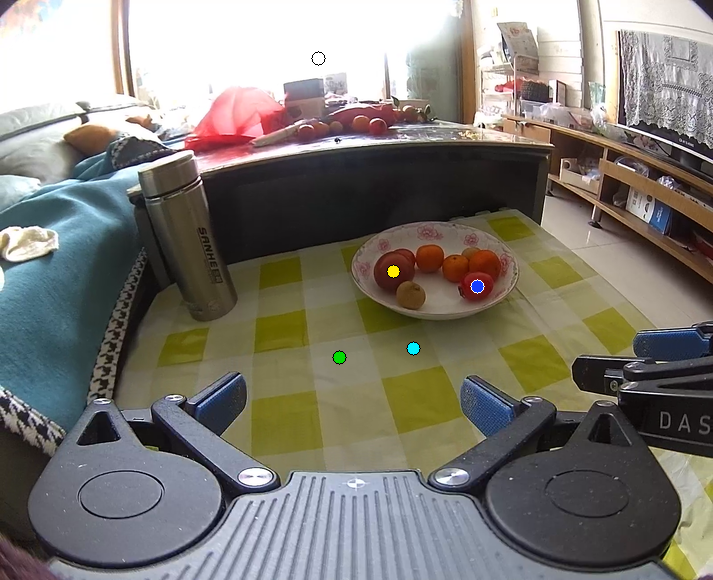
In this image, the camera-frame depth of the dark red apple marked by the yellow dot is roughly 34.1 cm.
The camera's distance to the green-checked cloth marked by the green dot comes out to 30.3 cm.
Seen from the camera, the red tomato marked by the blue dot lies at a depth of 31.9 cm.
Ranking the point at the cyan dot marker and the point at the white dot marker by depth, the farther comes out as the point at the white dot marker.
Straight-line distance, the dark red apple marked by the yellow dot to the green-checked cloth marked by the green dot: 10.5 cm.
